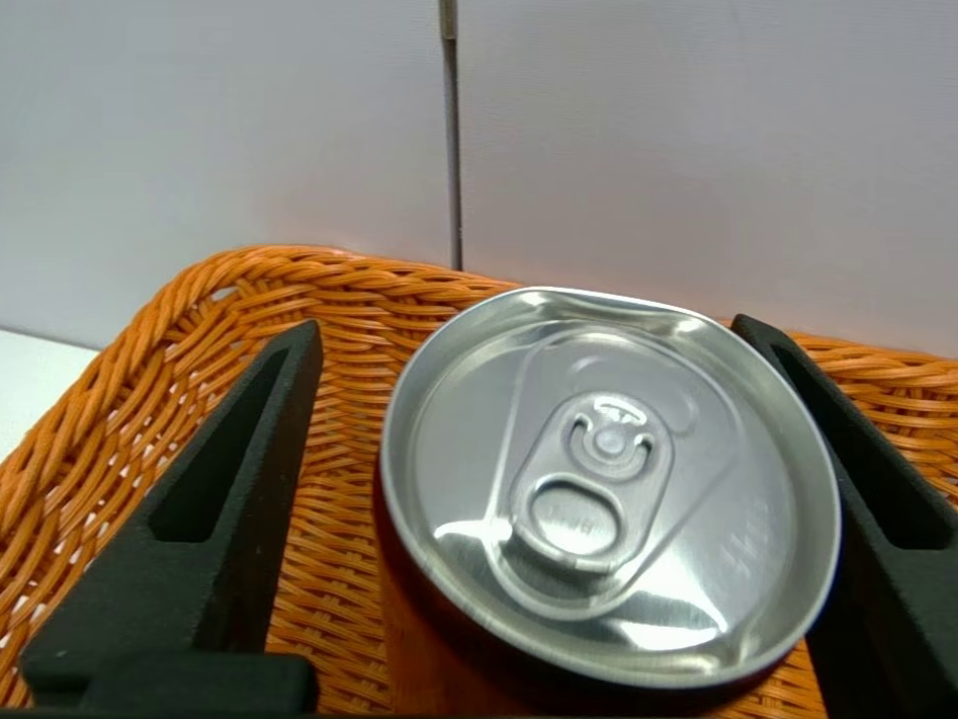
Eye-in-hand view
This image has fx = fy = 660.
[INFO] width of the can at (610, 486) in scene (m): 0.054
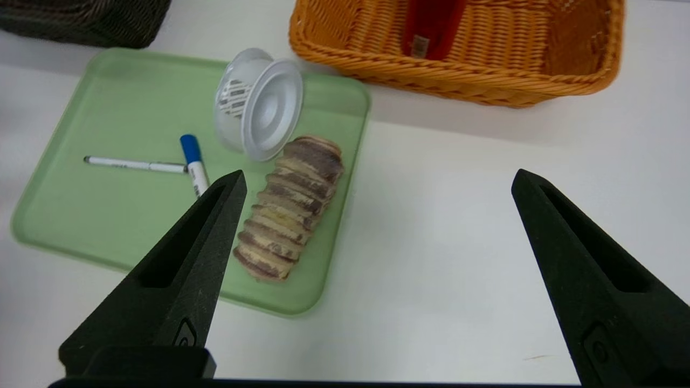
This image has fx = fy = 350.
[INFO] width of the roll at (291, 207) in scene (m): 0.066
